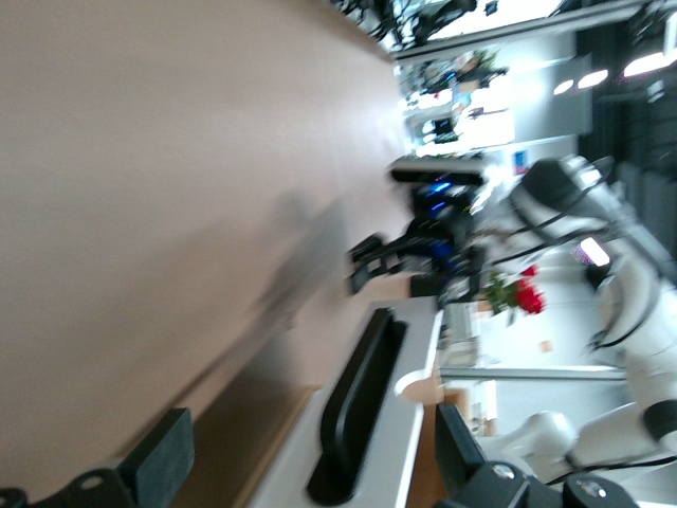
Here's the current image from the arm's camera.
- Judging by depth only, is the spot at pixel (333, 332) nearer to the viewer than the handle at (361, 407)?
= Nope
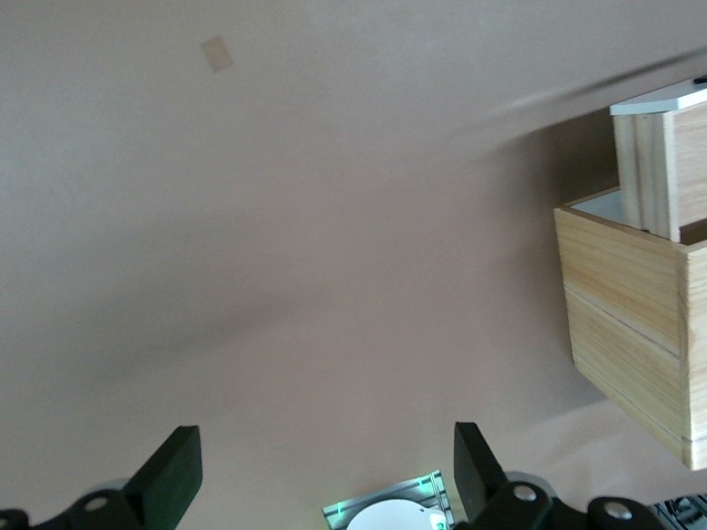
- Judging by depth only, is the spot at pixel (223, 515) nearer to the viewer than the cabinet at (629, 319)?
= Nope
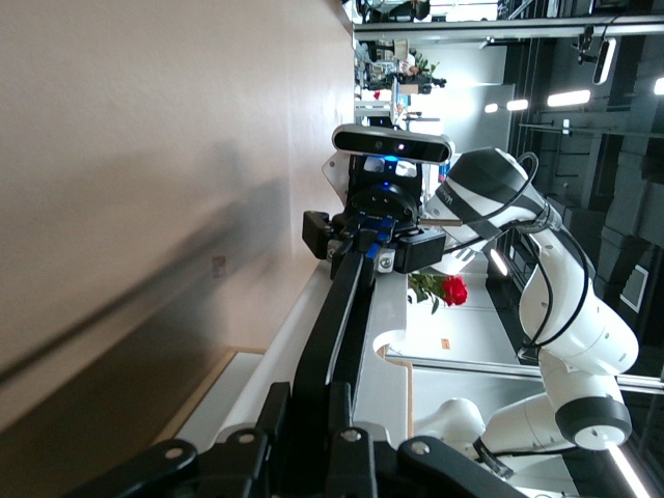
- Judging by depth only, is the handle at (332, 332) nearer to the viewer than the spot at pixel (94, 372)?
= Yep
